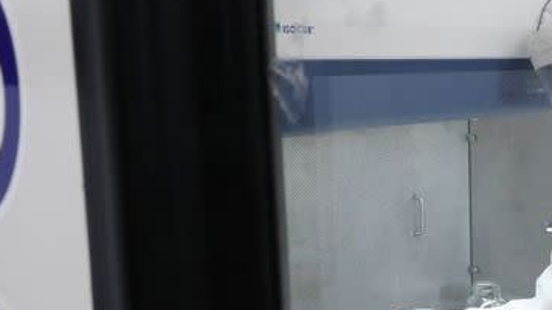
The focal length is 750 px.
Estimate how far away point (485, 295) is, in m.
1.810
